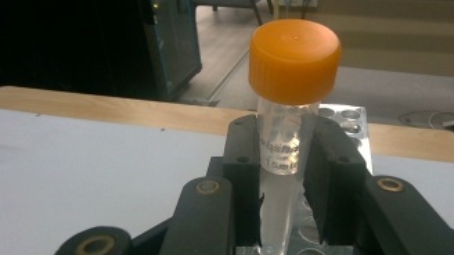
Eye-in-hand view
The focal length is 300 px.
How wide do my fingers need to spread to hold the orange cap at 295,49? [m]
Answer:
It's about 0.018m across.
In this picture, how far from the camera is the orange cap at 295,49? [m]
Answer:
Somewhere near 0.057m.
